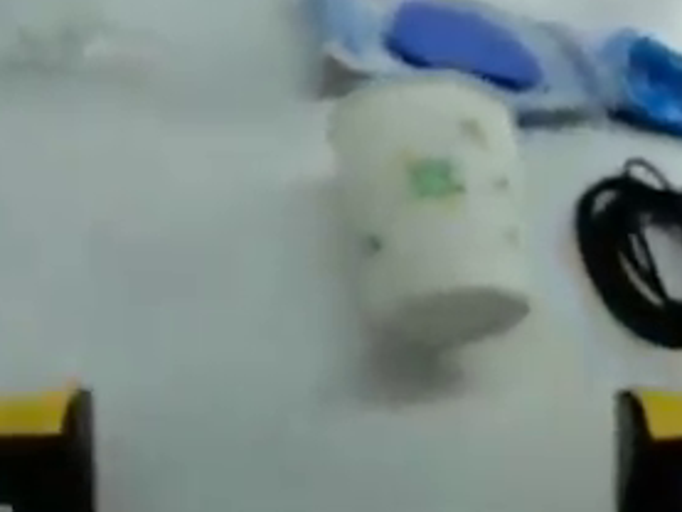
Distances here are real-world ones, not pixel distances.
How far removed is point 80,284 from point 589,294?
21.3 cm

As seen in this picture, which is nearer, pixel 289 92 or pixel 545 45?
pixel 289 92

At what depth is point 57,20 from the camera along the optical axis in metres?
0.199

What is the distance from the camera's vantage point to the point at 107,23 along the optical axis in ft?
0.780

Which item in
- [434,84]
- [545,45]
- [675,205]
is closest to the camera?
[434,84]

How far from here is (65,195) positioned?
178mm

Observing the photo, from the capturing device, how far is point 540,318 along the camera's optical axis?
0.687 ft

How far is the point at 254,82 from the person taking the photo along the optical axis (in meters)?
0.242

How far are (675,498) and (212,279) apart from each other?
0.153 m

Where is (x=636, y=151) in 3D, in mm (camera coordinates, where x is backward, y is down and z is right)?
(-314, -66, 204)

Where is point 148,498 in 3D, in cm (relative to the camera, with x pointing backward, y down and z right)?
(-13.3, 7.2, -5.5)

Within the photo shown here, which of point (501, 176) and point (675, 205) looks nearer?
point (501, 176)

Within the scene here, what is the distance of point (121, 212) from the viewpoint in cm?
18.2

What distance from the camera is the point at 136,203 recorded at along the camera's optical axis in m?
0.186

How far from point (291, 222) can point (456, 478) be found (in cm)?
11.3

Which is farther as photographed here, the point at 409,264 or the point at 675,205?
the point at 675,205

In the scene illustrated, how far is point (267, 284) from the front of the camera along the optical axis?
184 millimetres

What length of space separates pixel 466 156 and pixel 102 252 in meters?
0.129

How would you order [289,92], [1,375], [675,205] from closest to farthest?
[1,375]
[289,92]
[675,205]

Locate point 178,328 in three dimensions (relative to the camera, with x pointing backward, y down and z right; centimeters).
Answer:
(-16.5, 2.5, -5.3)

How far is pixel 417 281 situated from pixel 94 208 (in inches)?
4.70

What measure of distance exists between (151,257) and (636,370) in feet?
0.684

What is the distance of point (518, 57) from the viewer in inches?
12.09
